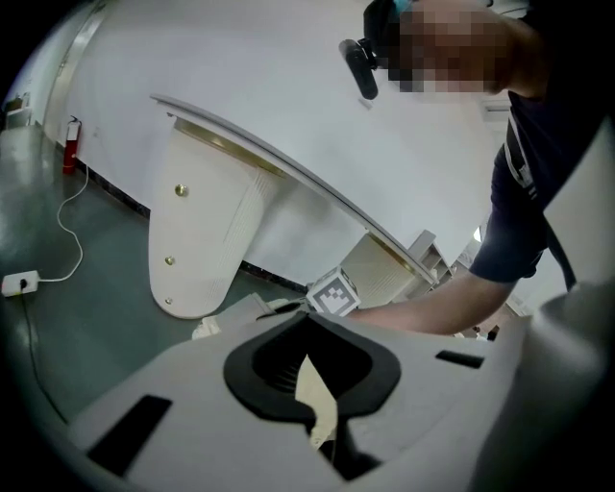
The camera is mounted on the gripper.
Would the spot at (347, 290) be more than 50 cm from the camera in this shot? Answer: No
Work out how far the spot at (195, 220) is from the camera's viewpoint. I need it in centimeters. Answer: Approximately 30.0 cm
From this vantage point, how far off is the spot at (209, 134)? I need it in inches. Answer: Approximately 8.2 in
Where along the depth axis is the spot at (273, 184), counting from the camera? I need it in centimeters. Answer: Approximately 37.1 cm
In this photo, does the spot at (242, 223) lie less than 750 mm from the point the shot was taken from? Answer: Yes
